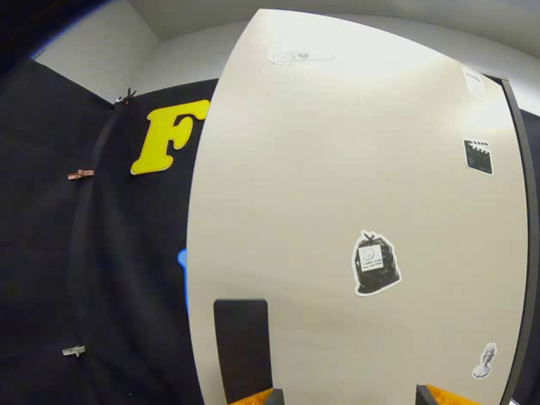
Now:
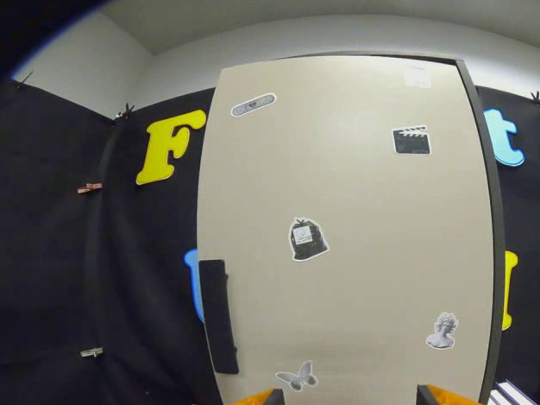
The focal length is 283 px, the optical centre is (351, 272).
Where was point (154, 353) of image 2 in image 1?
[139, 357]
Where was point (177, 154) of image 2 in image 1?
[177, 144]
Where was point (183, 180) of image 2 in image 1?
[181, 173]
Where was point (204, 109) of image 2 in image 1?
[209, 99]
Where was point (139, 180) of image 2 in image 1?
[134, 169]
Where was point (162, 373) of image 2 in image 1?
[147, 378]
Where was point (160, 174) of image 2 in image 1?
[158, 164]
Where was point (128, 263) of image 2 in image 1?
[115, 258]
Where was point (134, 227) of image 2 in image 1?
[124, 219]
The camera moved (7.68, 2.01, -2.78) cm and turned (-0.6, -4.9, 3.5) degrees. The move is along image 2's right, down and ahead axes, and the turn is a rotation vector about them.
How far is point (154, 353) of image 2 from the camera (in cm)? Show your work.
In image 1: (139, 357)
Lens distortion: too large to triangulate
Depth by eye ≈ 72.7 cm
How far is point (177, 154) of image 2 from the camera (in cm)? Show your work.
In image 1: (177, 144)
Lens distortion: too large to triangulate
Depth by eye ≈ 70.5 cm
